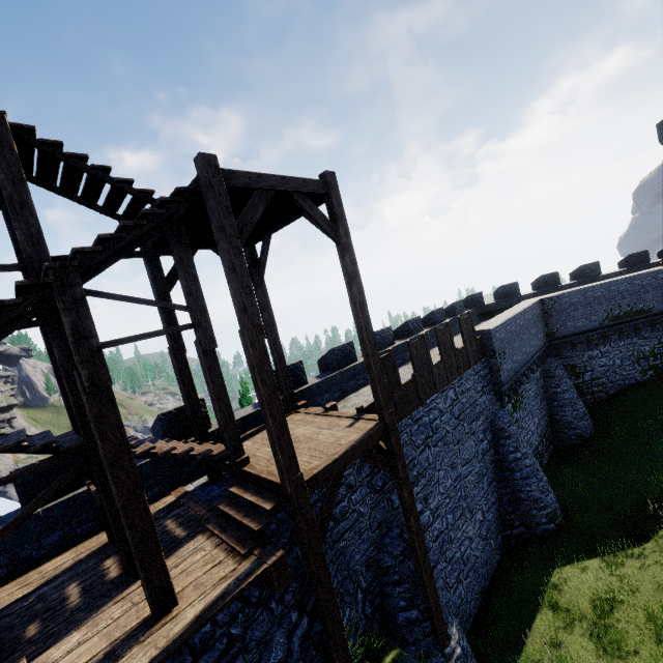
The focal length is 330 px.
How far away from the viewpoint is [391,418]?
804 centimetres

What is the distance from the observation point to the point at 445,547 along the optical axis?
11156mm

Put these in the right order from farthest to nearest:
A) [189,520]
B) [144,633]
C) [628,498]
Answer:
[628,498]
[189,520]
[144,633]

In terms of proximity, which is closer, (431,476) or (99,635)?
(99,635)

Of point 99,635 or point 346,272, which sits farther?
point 346,272

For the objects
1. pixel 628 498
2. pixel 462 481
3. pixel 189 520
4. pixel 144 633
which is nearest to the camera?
pixel 144 633

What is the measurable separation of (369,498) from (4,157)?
33.9 feet

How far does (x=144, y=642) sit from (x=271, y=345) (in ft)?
23.8

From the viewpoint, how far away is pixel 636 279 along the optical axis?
19984 millimetres

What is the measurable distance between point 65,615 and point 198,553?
2026mm

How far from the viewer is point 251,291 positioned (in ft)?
19.1

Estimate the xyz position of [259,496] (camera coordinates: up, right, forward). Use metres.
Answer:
(-3.22, -1.40, 6.46)

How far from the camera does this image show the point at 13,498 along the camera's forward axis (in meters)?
61.9

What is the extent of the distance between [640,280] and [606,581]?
1727 cm

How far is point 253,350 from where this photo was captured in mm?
5723

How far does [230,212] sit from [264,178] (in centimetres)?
118

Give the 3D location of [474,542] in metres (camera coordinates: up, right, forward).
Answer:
(-7.95, 5.41, 12.51)

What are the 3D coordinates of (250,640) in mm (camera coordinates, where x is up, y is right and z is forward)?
(-4977, -1309, 5336)

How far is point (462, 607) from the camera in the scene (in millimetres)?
11414

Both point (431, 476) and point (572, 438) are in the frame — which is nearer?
point (431, 476)

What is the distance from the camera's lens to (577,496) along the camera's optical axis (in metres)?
15.4

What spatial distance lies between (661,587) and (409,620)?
27.7ft

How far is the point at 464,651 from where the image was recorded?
8.82 meters
